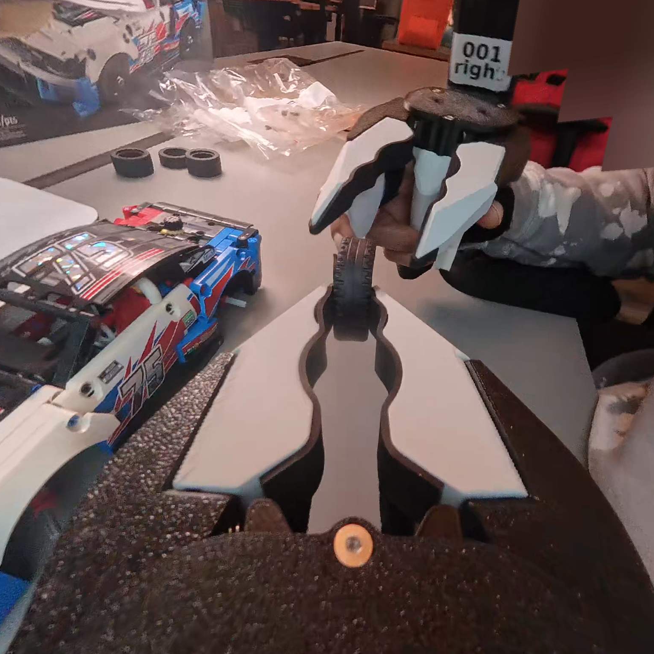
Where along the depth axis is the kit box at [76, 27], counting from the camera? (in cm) Somewhere near 47.2 cm.
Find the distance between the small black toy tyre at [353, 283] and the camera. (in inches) It's roughly 5.0 in from the lens.
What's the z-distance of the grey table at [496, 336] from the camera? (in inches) I'd estimate 11.2 in.
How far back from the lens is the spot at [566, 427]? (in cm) Estimated at 22.5 cm.
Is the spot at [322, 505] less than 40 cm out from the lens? Yes
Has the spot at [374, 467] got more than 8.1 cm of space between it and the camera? Yes
